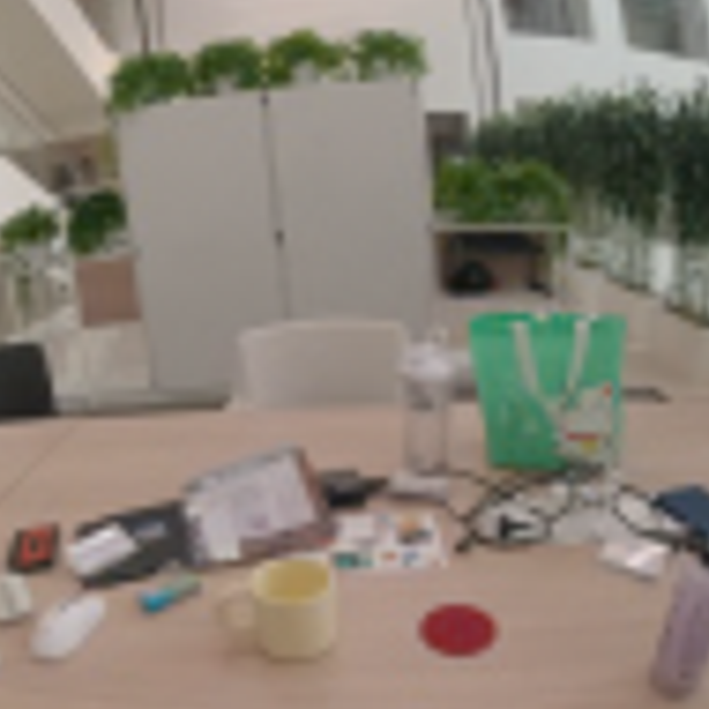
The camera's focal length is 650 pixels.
When the grey bottle at (x=690, y=630) and the small yellow cup at (x=302, y=608) are compared by camera distance, the farther is the small yellow cup.
When the surface at (x=526, y=227) and the surface at (x=556, y=444) are compared by camera distance, the farther is the surface at (x=526, y=227).
When the surface at (x=391, y=205) and the surface at (x=444, y=645) are compared by camera distance, the farther is the surface at (x=391, y=205).
When the surface at (x=115, y=108) and the surface at (x=406, y=541) are compared by camera distance, the farther is the surface at (x=115, y=108).
The distance from the camera to the surface at (x=638, y=123) is 419.2 cm.
